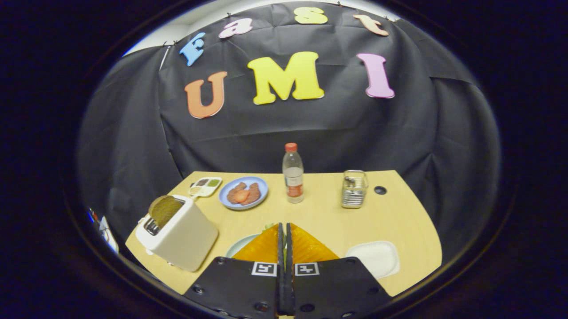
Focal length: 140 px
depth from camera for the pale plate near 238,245 12.0 in, roughly.
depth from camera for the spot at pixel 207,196 21.6 in, roughly.
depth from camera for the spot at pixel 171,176 31.8 in, roughly.
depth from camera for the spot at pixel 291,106 26.2 in, roughly.
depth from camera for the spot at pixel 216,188 24.2 in, roughly.
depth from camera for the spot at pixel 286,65 22.0 in, roughly.
